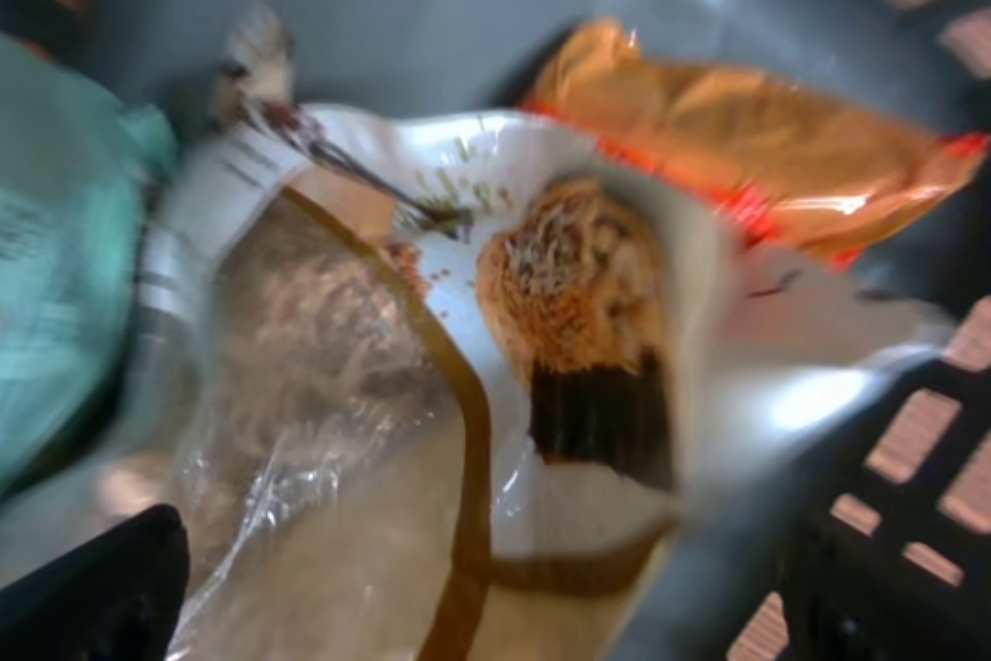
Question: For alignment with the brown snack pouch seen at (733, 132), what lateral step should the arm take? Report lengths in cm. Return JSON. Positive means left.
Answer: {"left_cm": -5.8}

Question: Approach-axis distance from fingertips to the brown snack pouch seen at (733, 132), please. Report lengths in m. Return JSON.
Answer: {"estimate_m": 0.069}

